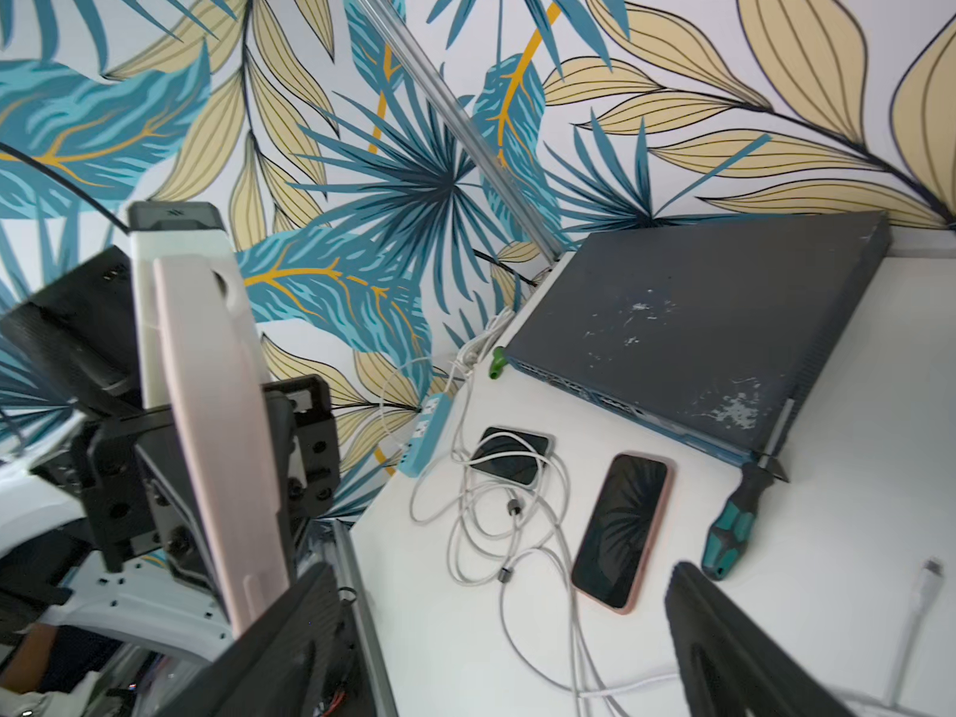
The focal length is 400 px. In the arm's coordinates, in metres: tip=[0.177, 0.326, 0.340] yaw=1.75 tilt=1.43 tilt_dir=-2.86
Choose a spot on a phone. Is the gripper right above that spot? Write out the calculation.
Phone: at (634, 491)
Spot straight below the gripper: below the image
Error right in the image: about -0.047 m
Error up in the image: about 0.224 m
Image right, in the arm's axes = (cos(yaw), sin(yaw)) = (cos(1.75), sin(1.75)) = (-0.178, 0.984)
Image up, in the arm's axes = (-sin(yaw), cos(yaw)) = (-0.984, -0.178)
Move = error right * image right + error up * image up = -0.047 * (-0.178, 0.984) + 0.224 * (-0.984, -0.178) = (-0.212, -0.086) m
Target = tip + move = (0.177, 0.326) + (-0.212, -0.086) = (-0.035, 0.240) m
Length of the move = sqrt((-0.212)^2 + (-0.086)^2) = 0.229 m
Lined up (within 0.02 m)? 0.229 >= 0.02, so no
